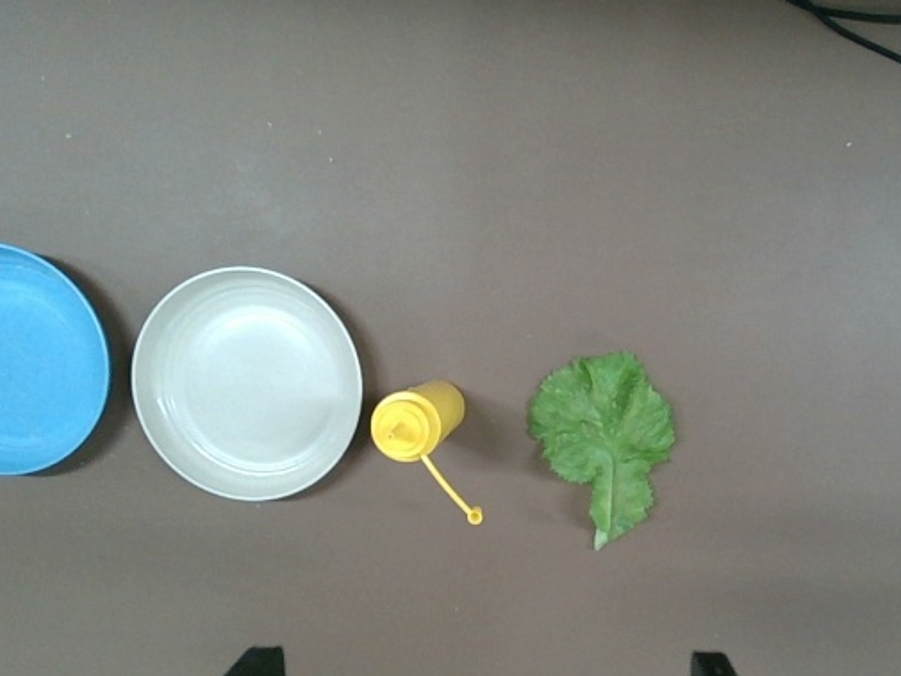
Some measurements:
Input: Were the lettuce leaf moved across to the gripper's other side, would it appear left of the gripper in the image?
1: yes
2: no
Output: 1
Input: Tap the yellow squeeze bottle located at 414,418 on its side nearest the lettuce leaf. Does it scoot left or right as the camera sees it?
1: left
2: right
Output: 1
